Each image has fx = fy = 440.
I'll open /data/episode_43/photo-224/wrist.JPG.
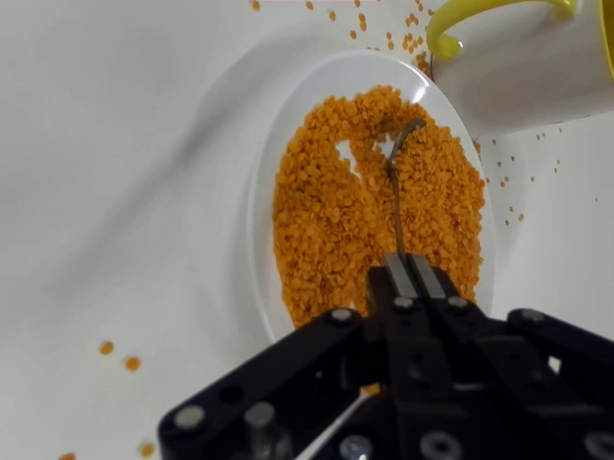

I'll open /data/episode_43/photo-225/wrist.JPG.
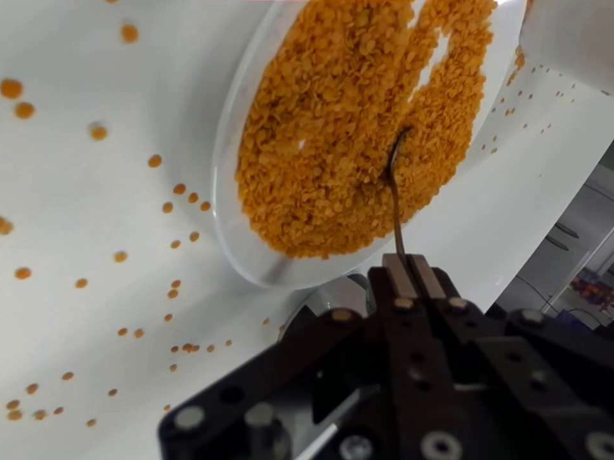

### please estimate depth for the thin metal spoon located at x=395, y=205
About 8.5 in.

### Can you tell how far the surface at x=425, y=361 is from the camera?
It's 3.6 in away.

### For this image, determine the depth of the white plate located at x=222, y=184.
6.3 in from the camera.

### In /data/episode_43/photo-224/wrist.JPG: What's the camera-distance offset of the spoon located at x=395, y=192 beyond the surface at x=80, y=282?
I'd say 3.5 in.

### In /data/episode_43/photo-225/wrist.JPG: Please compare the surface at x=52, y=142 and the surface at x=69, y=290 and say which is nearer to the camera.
That's the surface at x=52, y=142.

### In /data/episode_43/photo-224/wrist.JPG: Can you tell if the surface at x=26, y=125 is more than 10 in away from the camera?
No

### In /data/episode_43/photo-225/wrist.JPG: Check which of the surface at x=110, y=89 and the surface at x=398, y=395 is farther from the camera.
Farther: the surface at x=110, y=89

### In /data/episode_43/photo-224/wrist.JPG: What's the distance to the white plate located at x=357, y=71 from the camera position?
The depth is 8.4 in.

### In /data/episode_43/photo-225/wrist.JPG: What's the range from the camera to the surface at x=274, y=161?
Estimated at 6.7 in.

